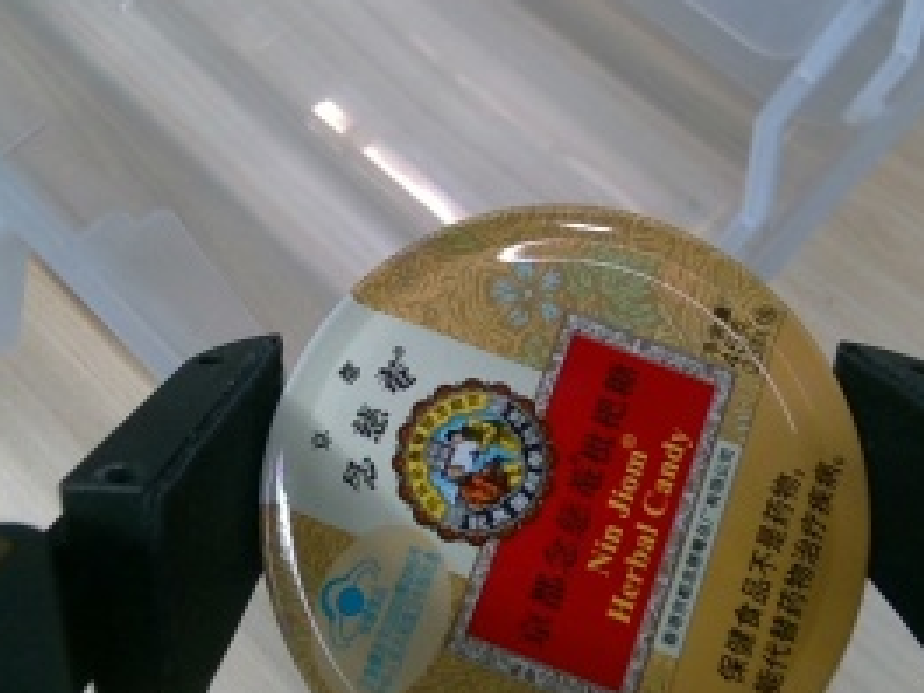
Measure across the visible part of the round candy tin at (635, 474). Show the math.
Actual span ≈ 5.8 cm
Endpoints: (267, 478), (862, 472)
Apparent span = sqrt((862 - 267)^2 + (478 - 472)^2) = 595 px
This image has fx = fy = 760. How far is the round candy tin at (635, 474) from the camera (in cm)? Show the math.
Distance = focal length * actual span / apparent span = 760 * 5.8 / 595 = 7.4 cm
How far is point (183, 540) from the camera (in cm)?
6.6
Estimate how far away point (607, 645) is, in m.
0.071
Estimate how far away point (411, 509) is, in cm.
7.3
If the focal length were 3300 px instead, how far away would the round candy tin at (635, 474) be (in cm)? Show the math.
Distance = focal length * actual span / apparent span = 3300 * 5.8 / 595 = 32.2 cm
